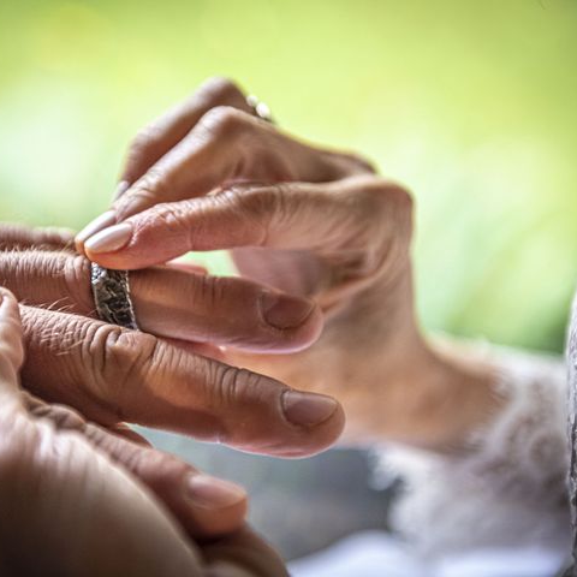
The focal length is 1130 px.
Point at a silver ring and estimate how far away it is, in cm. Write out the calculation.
Location: (113, 297)
Opposite edges: (93, 262), (126, 327)
Size in the image = sqrt((126 - 93)**2 + (327 - 262)**2) = 73 px
Physical size ~ 1.8 cm
Distance = focal length * physical size / size in the image = 1130 * 1.8 / 73 = 27.9 cm
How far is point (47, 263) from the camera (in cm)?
28.4
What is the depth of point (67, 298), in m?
0.279
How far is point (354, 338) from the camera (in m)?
0.370
